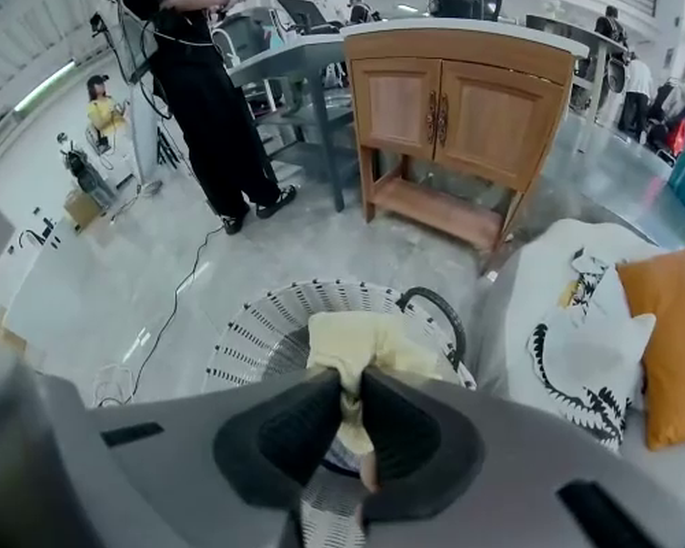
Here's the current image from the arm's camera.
wooden cabinet visible ... Yep
